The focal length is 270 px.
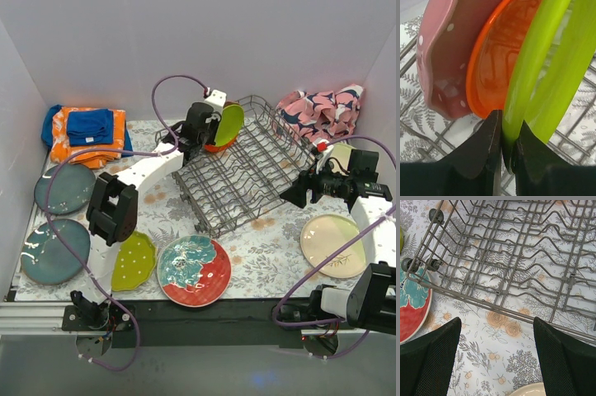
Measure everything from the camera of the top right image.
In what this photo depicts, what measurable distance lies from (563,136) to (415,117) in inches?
7.05

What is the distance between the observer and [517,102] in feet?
0.351

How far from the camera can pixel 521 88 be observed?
10.4 centimetres

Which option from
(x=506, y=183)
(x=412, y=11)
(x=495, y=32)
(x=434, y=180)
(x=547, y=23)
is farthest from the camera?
(x=412, y=11)

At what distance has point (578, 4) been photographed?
166mm

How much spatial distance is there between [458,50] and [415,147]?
7.03 inches

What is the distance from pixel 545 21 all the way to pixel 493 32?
0.105 metres

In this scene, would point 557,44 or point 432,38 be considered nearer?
point 432,38

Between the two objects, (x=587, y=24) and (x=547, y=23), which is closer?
(x=547, y=23)

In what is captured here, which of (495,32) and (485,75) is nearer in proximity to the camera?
(495,32)

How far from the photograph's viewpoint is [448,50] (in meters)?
0.176

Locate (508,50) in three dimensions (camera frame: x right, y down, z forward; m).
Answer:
(0.009, -0.042, 0.234)

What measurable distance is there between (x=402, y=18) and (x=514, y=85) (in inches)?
12.34

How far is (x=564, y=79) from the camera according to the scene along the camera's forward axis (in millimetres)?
202

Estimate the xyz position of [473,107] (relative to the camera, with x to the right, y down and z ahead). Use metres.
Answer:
(-0.020, 0.008, 0.224)

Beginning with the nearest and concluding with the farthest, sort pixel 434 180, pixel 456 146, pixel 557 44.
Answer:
1. pixel 434 180
2. pixel 557 44
3. pixel 456 146

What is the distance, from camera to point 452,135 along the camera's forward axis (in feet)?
1.040

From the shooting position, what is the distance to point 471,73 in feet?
0.649

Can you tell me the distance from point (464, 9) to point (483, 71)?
2.68 inches

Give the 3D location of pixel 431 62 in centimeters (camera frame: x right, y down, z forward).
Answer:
(-4.2, -2.3, 17.0)

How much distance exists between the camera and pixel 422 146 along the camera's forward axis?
0.320 metres

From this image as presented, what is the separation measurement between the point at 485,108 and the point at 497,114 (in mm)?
106

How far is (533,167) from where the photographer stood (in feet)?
0.243
